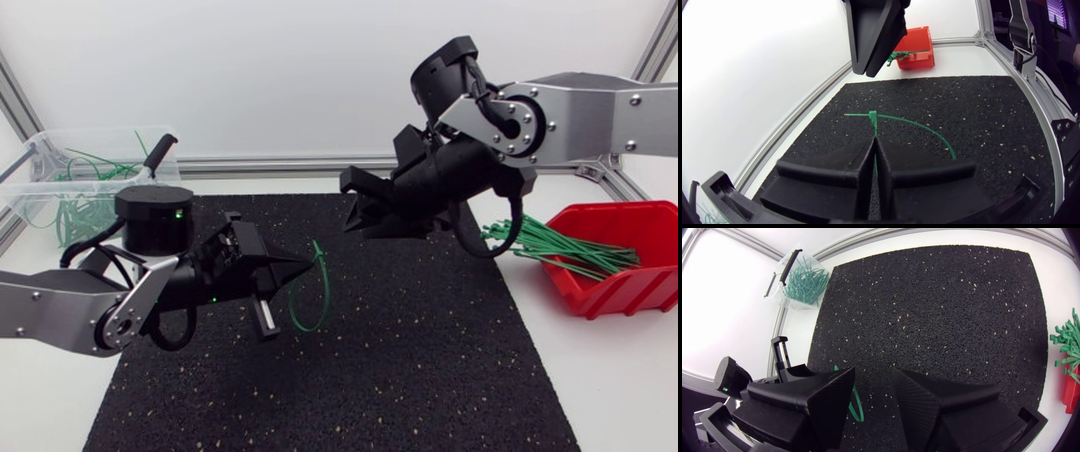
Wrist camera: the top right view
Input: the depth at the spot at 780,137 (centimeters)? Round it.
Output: 37 cm
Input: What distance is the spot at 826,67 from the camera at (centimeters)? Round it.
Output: 62 cm
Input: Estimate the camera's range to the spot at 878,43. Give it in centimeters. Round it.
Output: 11 cm
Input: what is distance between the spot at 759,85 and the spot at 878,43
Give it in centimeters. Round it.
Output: 44 cm
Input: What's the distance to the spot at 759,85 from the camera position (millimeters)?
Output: 347 mm
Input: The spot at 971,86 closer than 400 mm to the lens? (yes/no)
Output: yes
